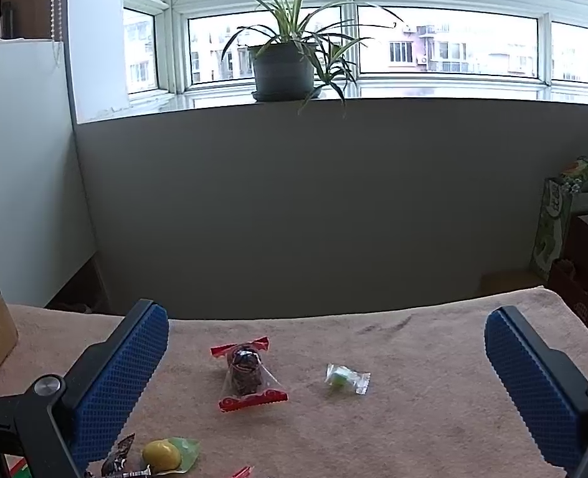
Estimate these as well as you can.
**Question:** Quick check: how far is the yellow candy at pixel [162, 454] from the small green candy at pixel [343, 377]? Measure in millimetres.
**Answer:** about 165 mm

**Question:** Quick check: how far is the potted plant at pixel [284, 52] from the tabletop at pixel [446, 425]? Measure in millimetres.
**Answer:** about 690 mm

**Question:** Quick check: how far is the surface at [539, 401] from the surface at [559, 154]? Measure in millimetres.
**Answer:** about 916 mm

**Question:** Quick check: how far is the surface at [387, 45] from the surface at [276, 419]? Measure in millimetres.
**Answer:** about 1462 mm

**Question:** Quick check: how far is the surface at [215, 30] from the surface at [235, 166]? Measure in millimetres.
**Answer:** about 927 mm

